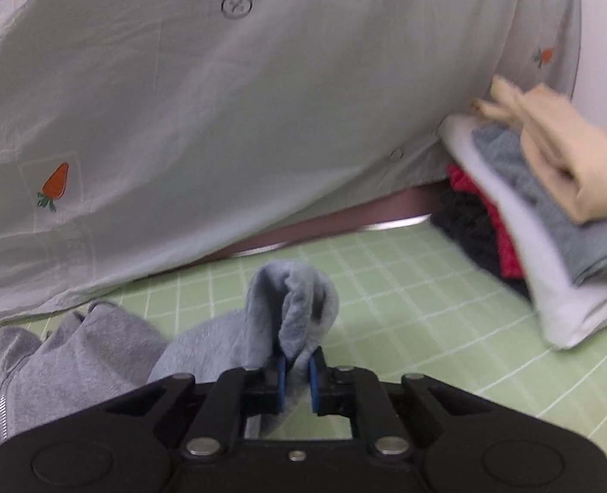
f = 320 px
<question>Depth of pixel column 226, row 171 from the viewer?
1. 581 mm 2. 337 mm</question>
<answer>2</answer>
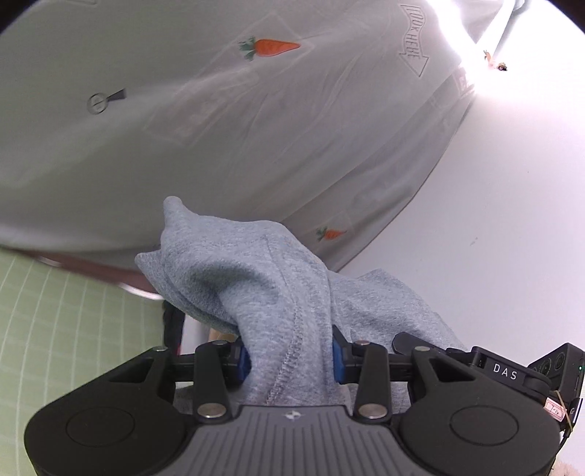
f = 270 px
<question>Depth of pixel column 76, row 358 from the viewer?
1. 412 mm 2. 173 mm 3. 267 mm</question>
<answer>3</answer>
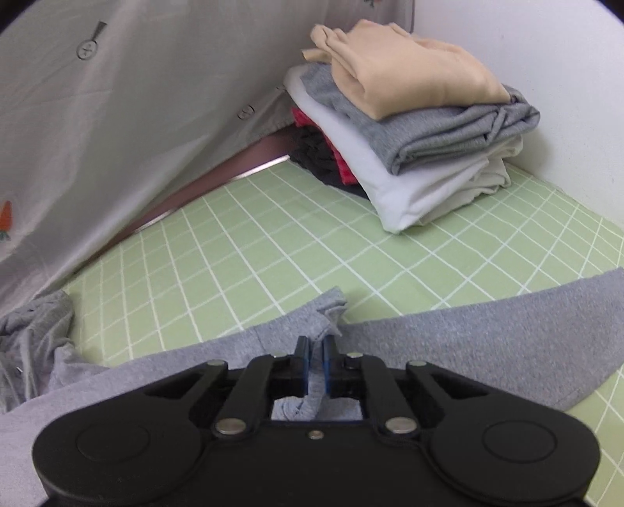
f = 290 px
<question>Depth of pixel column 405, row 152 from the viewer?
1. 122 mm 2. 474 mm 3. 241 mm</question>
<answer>3</answer>
